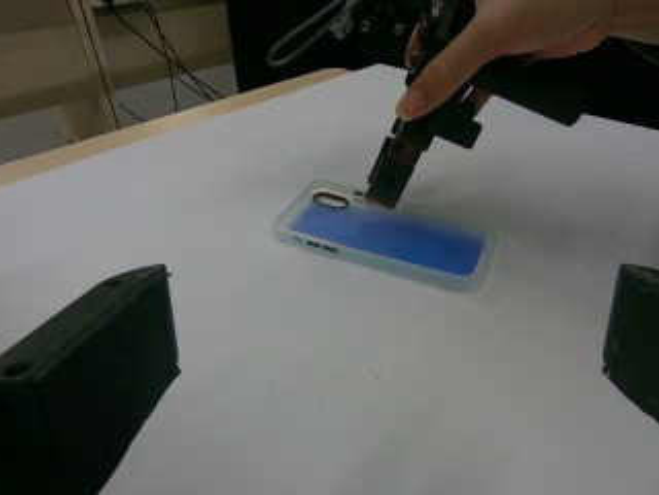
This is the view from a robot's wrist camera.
Is the surface at (482, 23) nearer to the camera than the case seen at (386, 242), or the other way round?
The surface at (482, 23).

Measure how much further back the surface at (460, 229) is relative to the surface at (293, 326). No need to be exact.
3 inches.

depth of the surface at (427, 273)
No need to be exact.
12 inches.

Give me the range from the camera to the surface at (147, 328). No need to be exact.
3 inches.

Measure how far the surface at (497, 339) and the case seen at (386, 242) are from each other. No need to be exact.
4 inches.

How long would a straight line from the surface at (293, 326) to the surface at (147, 328) be? No need to be exact.
7 inches.

